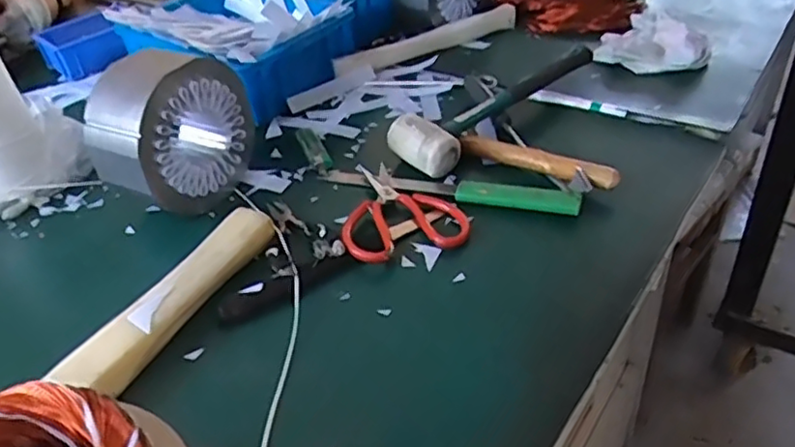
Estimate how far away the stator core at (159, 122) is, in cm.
63.7
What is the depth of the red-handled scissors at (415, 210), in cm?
62.9
